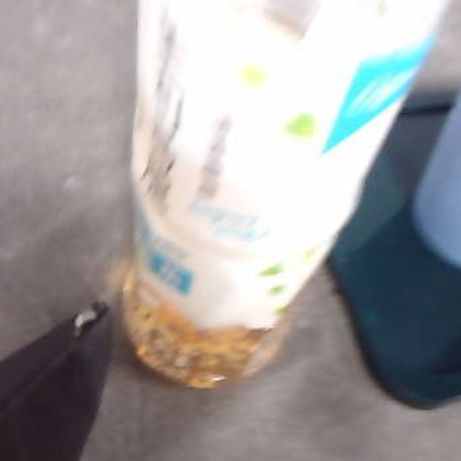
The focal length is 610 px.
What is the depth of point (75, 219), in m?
0.263
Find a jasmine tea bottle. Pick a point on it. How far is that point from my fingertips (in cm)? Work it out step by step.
Where the fingertips would meet: pixel (306, 316), depth ≈ 12.3 cm
Jasmine tea bottle: pixel (253, 116), depth ≈ 11.8 cm
Ahead = object depth - fingertip depth = 11.8 - 12.3 = -0.5 cm
Right of the fingertips ≈ -1.0 cm
Down from the fingertips ≈ -4.0 cm
Distance = √(ahead² + right² + down²) = √((-0.5)² + (-1.0)² + (-4.0)²) = 4.2 cm
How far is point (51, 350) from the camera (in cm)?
10.0
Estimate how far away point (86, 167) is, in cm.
28.1
